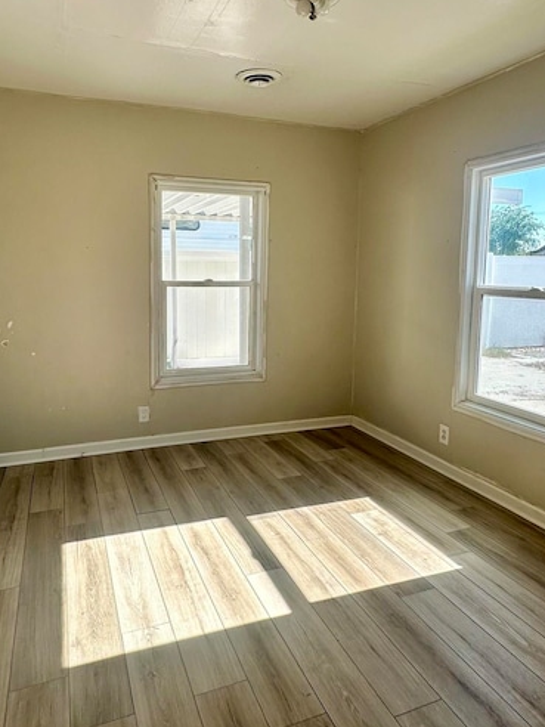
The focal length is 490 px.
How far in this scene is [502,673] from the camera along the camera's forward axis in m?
1.79

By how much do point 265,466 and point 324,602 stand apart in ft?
4.50

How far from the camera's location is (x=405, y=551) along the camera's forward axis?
2469 millimetres

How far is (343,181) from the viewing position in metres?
3.90

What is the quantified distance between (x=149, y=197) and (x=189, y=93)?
73 centimetres

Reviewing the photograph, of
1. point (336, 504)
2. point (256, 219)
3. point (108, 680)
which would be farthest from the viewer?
point (256, 219)

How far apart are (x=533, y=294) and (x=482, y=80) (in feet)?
4.25

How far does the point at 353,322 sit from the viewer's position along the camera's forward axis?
165 inches

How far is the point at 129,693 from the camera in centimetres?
163

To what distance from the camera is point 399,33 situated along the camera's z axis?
2202mm

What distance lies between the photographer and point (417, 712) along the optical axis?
1.62 metres

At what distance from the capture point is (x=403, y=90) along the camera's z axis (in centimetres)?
298

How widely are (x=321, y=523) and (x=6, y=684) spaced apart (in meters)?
1.55

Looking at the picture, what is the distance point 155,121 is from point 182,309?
1.35 metres

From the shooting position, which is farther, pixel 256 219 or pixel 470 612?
pixel 256 219

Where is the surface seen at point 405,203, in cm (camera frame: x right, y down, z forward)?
(95, -118, 350)

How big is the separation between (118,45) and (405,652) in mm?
2942

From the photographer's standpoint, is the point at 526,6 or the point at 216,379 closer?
the point at 526,6

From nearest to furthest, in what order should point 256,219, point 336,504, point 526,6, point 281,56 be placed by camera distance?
1. point 526,6
2. point 281,56
3. point 336,504
4. point 256,219

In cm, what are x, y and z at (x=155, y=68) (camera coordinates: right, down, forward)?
(-67, -168, 260)

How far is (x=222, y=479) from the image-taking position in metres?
3.17

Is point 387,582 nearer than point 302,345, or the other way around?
point 387,582

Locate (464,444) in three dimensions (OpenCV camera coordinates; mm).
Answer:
(1190, 483, 3183)
